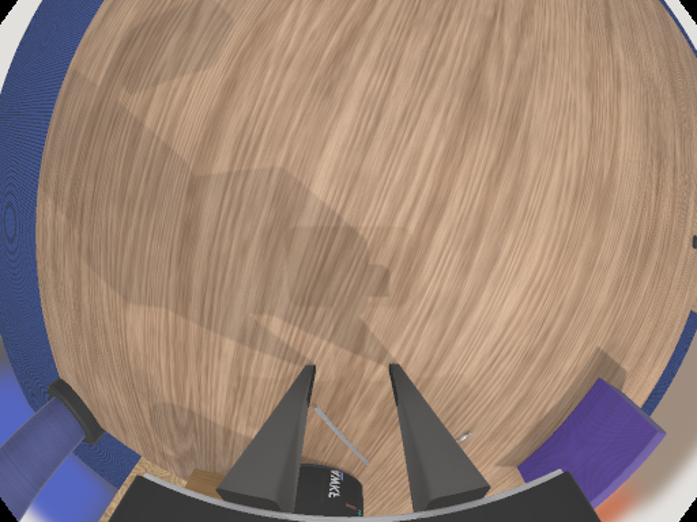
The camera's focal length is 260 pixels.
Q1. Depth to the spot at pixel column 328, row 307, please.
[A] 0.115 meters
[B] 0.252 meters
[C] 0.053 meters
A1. A

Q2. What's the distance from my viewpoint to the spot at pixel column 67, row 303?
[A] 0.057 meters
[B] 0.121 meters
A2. B

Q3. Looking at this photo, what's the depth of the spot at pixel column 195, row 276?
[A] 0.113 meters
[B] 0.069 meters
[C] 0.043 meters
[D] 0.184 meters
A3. A

